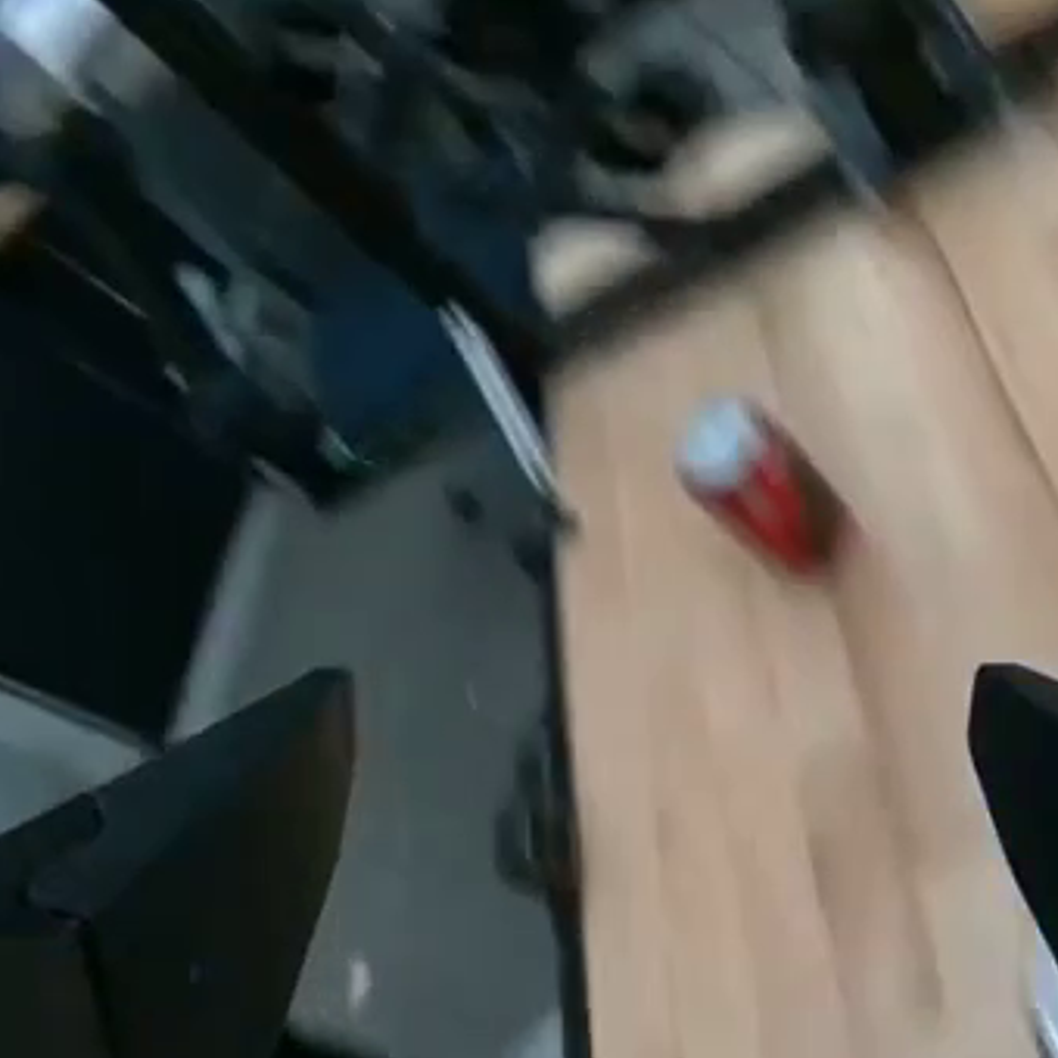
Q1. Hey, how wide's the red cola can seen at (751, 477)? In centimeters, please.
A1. 6.1 centimeters

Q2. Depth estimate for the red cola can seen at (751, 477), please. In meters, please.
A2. 0.550 meters

